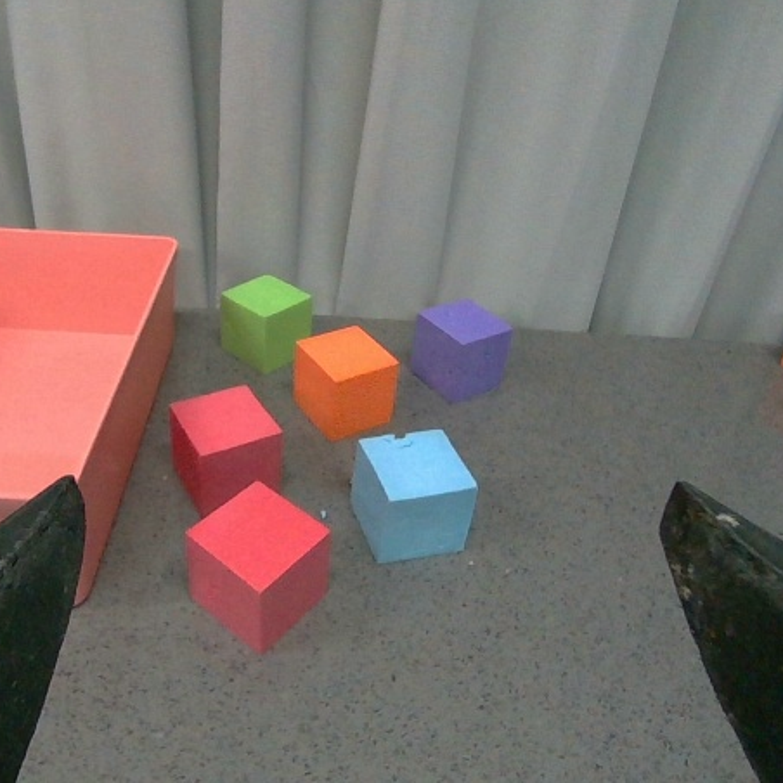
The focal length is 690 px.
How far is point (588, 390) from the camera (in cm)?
63.8
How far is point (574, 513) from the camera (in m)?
0.498
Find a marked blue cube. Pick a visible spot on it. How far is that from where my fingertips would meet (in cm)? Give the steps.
Where the fingertips would meet: at (374, 503), depth ≈ 10.2 cm
Marked blue cube: at (414, 492), depth ≈ 41.9 cm
Forward = object depth - fingertip depth = 41.9 - 10.2 = 31.7 cm
Right of the fingertips ≈ 5.7 cm
Down from the fingertips ≈ 5.1 cm
Distance = √(forward² + right² + down²) = √(31.7² + 5.7² + 5.1²) = 32.6 cm
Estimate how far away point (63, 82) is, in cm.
60.3
